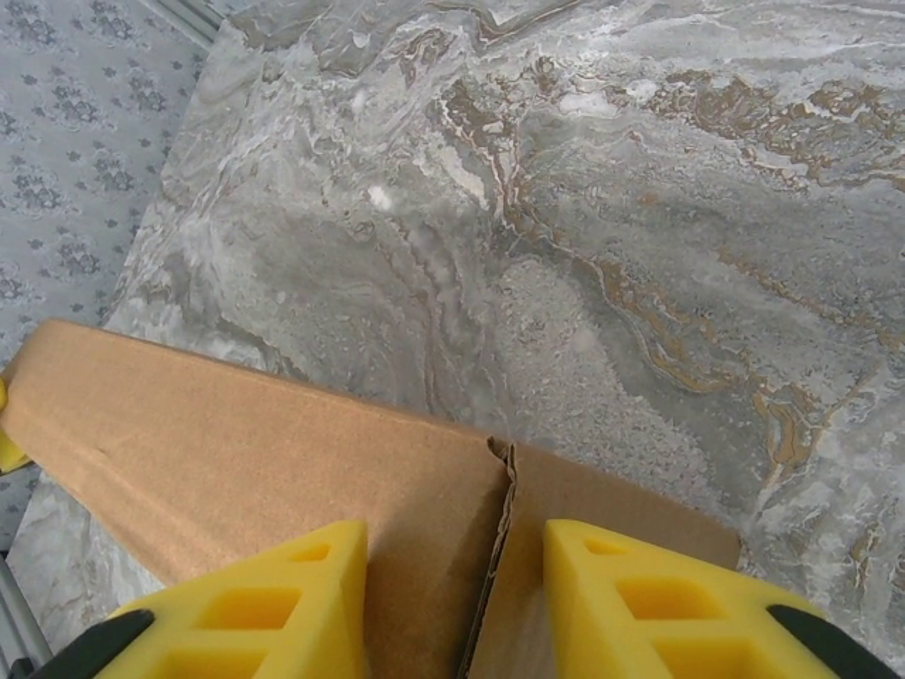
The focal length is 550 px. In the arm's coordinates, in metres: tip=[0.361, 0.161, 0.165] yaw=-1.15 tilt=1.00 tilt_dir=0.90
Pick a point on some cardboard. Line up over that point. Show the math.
Cardboard: at (205, 460)
Going straight down, the gripper lands at: (460, 549)
Error right in the picture ~ -0.072 m
Error up in the picture ~ 0.022 m
Picture right, in the arm's axes = (cos(yaw), sin(yaw)) = (cos(-1.15), sin(-1.15)) = (0.408, -0.913)
Picture up, in the arm's axes = (-sin(yaw), cos(yaw)) = (0.913, 0.408)
Move = error right * picture right + error up * picture up = -0.072 * (0.408, -0.913) + 0.022 * (0.913, 0.408) = (-0.009, 0.075) m
New position = tip + move = (0.361, 0.161) + (-0.009, 0.075) = (0.352, 0.236) m
Distance to move = sqrt((-0.009)**2 + 0.075**2) = 0.076 m
Lined up to begin with (within 0.02 m)? 0.076 >= 0.02, so no
